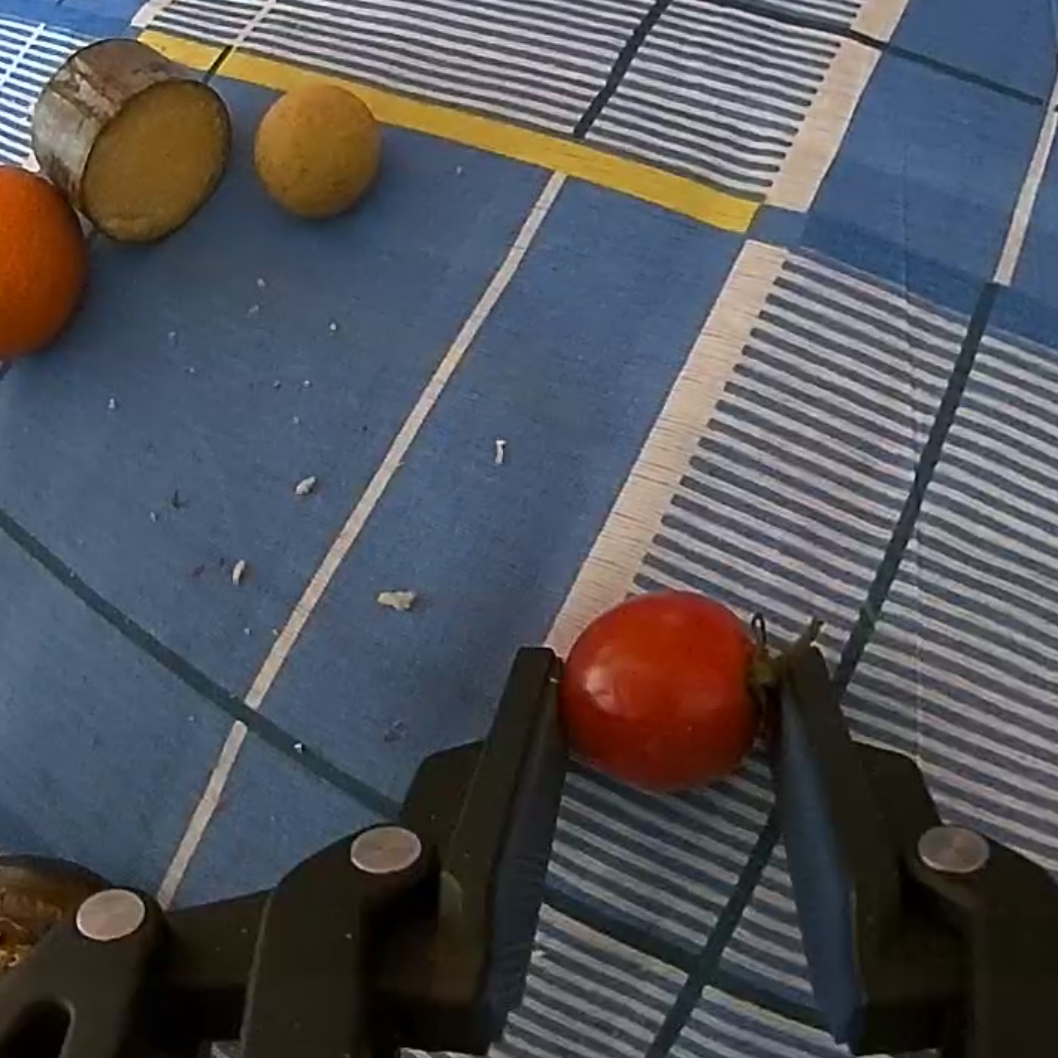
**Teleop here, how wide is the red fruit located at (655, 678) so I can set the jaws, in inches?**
0.9 in

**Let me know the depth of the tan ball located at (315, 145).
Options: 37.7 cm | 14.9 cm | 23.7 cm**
14.9 cm

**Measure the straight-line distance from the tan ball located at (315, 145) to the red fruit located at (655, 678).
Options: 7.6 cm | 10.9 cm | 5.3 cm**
10.9 cm

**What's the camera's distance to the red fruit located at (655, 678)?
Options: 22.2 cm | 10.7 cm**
10.7 cm

